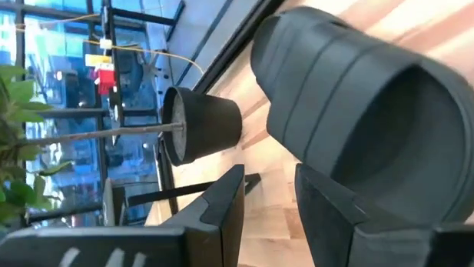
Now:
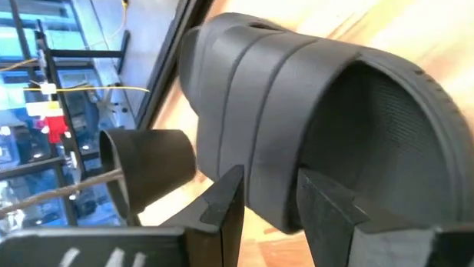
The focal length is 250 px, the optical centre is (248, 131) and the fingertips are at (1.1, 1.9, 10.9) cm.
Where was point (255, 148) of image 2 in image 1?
[317, 126]
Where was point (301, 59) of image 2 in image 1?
[373, 58]
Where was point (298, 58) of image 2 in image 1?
[370, 57]
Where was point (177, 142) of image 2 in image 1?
[229, 111]
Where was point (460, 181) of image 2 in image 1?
[468, 177]
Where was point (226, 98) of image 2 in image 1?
[303, 82]
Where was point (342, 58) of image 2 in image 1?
[405, 62]
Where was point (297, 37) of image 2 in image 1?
[370, 39]
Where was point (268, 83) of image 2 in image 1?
[341, 74]
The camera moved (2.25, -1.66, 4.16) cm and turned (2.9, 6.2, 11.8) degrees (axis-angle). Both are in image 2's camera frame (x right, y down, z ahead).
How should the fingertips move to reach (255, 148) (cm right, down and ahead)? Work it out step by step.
Match in image 1: (317, 126)
Lens distortion: small
Without the rotation = (317, 126) rotated by (-2.9, -6.2, -11.8) degrees = (288, 128)
Parallax in x = 288 - 255 = 33 px
Pixels from centre = 288 - 248 = 40 px
Depth = (focal length * move right - pixels from centre * move ahead) / parallax = (250 * 2.25 - 40 * 4.16) / 33 = (562.5 - 166.4) / 33 = 396.1 / 33 = 12.0 cm
Right of the camera = (x - centre x) * depth / focal length = (255 - 248) * 12.0 / 250 = 0.3 cm
Down from the camera = (y - centre y) * depth / focal length = (148 - 131) * 12.0 / 250 = 0.8 cm
From the fingertips = (right, down, depth) - fingertips = (0.3, 0.8, 12.0) - (1.1, 1.9, 10.9) = (-0.8, -1.1, 1.1) cm
Between the fingers? maybe
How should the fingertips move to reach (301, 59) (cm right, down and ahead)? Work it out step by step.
Match in image 1: (373, 58)
Lens distortion: small
Without the rotation = (373, 58) rotated by (-2.9, -6.2, -11.8) degrees = (324, 54)
Parallax in x = 324 - 301 = 23 px
Pixels from centre = 324 - 248 = 76 px
Depth = (focal length * move right - pixels from centre * move ahead) / parallax = (250 * 2.25 - 76 * 4.16) / 23 = (562.5 - 316.16) / 23 = 246.34 / 23 = 10.7 cm
Right of the camera = (x - centre x) * depth / focal length = (301 - 248) * 10.7 / 250 = 2.3 cm
Down from the camera = (y - centre y) * depth / focal length = (59 - 131) * 10.7 / 250 = -3.1 cm
From the fingertips = (right, down, depth) - fingertips = (2.3, -3.1, 10.7) - (1.1, 1.9, 10.9) = (1.2, -5.0, -0.2) cm
Between the fingers? no
